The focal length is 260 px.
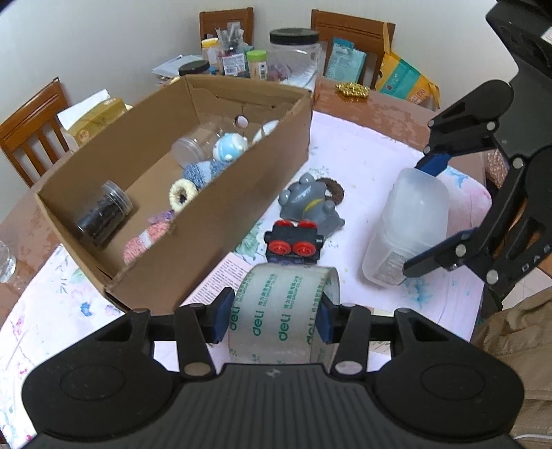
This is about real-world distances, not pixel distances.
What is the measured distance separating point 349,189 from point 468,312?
0.691 ft

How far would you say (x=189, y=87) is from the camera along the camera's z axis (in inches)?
13.85

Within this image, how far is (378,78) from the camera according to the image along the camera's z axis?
0.830m

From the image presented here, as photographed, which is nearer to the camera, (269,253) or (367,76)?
(269,253)

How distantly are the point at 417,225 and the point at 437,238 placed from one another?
0.056 feet

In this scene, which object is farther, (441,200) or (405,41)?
(405,41)

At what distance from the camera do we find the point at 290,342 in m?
0.121

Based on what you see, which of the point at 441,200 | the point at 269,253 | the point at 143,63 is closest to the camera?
the point at 441,200

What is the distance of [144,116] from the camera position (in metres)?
0.312

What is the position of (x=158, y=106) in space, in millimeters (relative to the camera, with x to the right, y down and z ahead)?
(-171, -188, 323)

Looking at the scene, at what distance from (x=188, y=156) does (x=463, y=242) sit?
0.324 metres

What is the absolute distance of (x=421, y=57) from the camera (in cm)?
72.0

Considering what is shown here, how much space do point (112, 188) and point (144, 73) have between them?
123.5 centimetres

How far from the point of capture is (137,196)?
33.1 cm

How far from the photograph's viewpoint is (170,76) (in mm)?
971

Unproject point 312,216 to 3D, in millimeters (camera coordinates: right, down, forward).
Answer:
(39, -16, 250)

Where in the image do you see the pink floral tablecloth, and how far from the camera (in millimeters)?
(362, 155), 354 millimeters

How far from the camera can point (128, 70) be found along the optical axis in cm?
98.0

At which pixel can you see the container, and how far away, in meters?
(410,225), 0.153 meters

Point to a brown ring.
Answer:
(336, 190)
